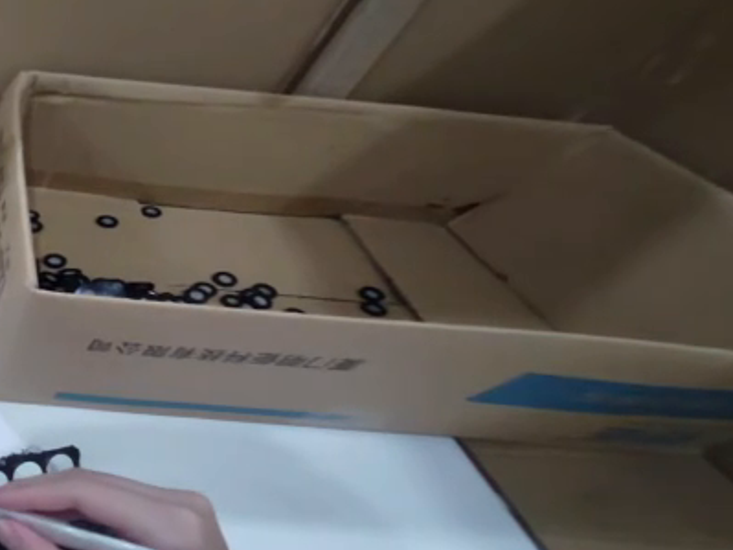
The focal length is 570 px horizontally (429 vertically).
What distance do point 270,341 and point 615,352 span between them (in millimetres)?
165

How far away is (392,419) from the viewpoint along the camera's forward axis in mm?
456

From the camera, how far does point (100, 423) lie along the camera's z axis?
36.0 centimetres

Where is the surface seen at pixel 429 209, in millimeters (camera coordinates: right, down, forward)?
(55, -84, 717)

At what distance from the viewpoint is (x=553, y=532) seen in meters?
0.486

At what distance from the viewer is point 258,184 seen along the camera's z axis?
604 mm

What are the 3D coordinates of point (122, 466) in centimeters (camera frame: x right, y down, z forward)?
(-11.8, 15.4, 34.4)

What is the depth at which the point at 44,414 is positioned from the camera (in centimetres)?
34.4

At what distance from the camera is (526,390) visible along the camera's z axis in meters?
0.436

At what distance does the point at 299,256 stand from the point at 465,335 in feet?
0.855

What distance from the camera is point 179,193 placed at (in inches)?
22.72

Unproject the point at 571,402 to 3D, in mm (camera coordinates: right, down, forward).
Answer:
(96, 93, 461)

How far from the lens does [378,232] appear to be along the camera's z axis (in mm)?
686

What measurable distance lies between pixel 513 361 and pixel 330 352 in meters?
0.090

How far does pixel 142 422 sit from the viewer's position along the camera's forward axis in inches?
14.88
